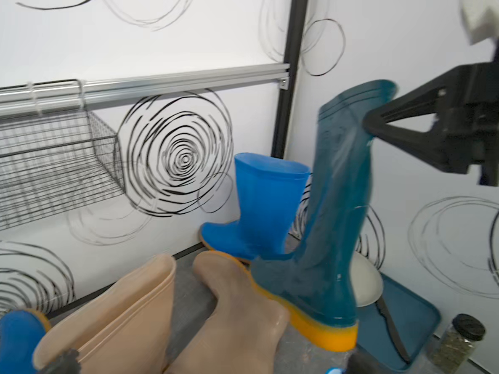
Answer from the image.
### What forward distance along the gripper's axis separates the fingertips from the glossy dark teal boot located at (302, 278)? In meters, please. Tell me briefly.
Something like 0.189m.

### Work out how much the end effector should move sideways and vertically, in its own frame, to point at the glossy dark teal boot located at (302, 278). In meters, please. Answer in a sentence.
Move 0.101m right and 0.133m down.

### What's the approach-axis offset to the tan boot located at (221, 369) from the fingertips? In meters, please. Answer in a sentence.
It's 0.214m.

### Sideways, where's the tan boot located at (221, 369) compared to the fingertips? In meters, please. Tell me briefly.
0.011m right.

